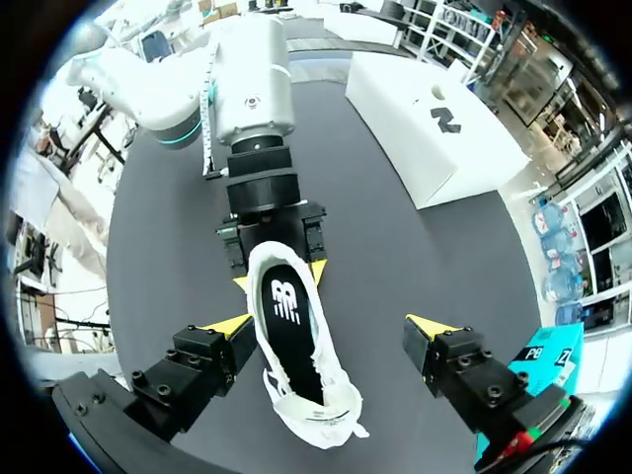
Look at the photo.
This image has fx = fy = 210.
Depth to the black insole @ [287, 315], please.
Approx. 244 mm
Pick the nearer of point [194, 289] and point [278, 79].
Point [278, 79]
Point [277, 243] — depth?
Approx. 199 mm
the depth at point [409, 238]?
Approx. 336 mm
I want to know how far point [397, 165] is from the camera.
Approx. 368 mm
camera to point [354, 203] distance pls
Approx. 346 mm
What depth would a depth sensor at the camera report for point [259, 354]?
Approx. 256 mm
